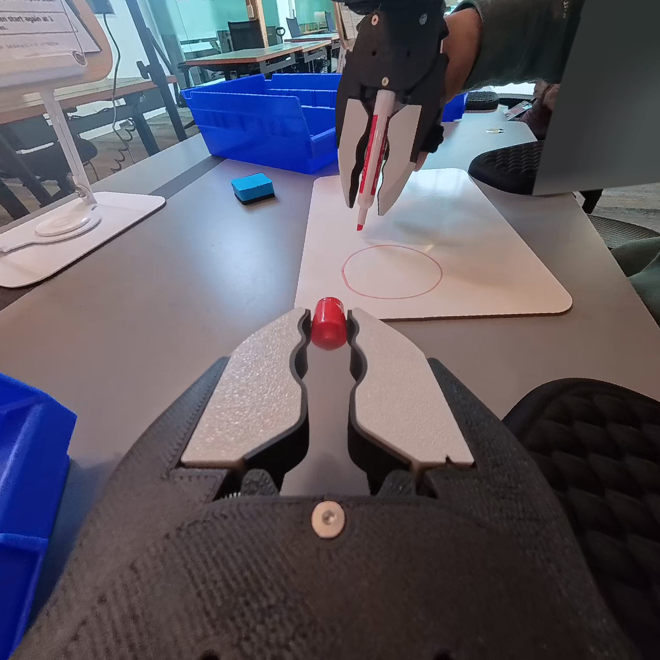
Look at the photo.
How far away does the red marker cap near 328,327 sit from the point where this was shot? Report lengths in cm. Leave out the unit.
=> 13
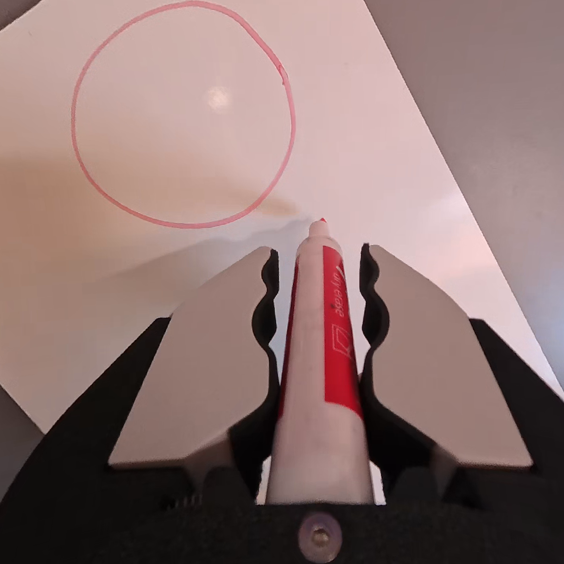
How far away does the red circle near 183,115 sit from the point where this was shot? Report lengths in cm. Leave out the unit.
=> 16
